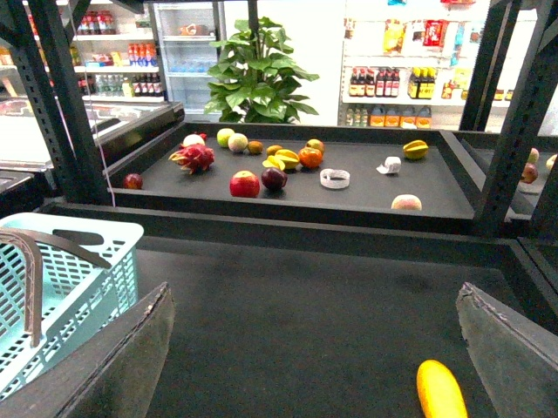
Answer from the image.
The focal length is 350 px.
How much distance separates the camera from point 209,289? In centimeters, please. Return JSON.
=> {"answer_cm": 73.2}
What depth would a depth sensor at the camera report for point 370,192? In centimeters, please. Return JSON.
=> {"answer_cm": 111.5}
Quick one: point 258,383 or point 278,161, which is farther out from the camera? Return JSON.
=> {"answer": "point 278,161"}
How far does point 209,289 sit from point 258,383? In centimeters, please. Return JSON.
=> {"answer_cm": 24.2}
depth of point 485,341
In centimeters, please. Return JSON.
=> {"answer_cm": 8.8}
